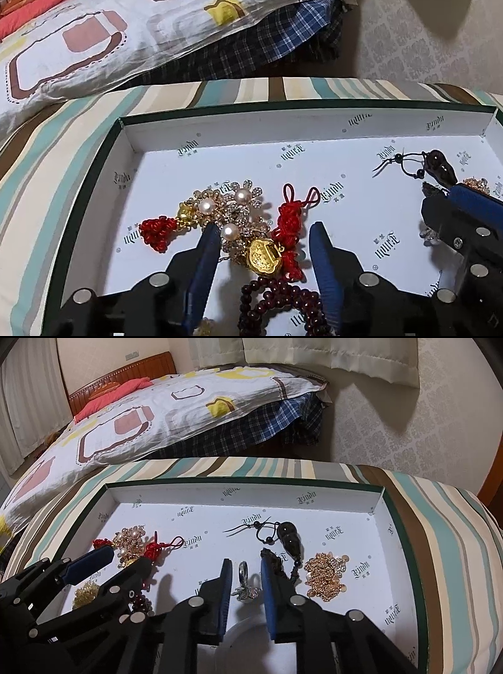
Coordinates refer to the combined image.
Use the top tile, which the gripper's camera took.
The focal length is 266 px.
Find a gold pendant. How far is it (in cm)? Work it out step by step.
Position in the image: (264, 253)
Edges: (262, 275), (267, 240)
Span in the image = √((267 − 262)² + (275 − 240)²) = 35 px
Physical span ≈ 1.8 cm
Distance from the camera = focal length × physical span ÷ span in the image = 266 × 1.8 ÷ 35 = 13.7 cm
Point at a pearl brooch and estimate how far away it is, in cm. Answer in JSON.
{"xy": [229, 212], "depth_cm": 14.3}
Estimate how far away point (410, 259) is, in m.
0.131
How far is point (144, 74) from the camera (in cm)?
42.2
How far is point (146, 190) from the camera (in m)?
0.172
